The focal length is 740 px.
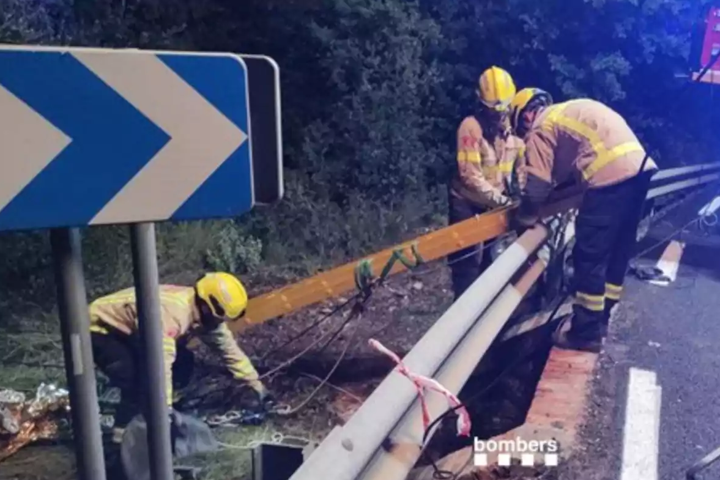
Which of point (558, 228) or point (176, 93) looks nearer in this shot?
point (176, 93)

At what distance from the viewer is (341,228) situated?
7.27 metres

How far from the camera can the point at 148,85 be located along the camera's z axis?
1.05m

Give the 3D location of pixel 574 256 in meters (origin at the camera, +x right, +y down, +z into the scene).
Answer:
(1.26, 0.10, 4.35)

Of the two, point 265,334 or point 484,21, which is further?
point 484,21

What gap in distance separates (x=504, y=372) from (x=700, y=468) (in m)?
1.70

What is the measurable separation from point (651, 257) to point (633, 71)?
2.90 m

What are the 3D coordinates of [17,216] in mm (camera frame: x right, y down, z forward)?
(-473, -32, 1024)

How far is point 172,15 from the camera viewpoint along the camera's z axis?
649 cm

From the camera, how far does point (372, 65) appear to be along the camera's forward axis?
728 centimetres

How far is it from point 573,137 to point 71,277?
361cm

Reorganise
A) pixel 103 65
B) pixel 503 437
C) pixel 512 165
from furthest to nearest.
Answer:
1. pixel 512 165
2. pixel 503 437
3. pixel 103 65

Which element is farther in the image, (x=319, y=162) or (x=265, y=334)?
(x=319, y=162)

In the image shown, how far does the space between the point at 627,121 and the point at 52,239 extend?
7.98m

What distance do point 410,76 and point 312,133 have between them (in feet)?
3.88

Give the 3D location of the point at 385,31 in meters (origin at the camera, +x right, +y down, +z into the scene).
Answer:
(0.25, -2.04, 7.24)

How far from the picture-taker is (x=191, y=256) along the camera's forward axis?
6.54m

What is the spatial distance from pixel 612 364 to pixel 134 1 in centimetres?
496

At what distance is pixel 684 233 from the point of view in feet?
21.8

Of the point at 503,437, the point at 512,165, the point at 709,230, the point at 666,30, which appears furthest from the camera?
the point at 666,30

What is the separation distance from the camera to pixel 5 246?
5552mm

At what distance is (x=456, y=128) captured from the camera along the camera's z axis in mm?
7707

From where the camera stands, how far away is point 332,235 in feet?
23.6
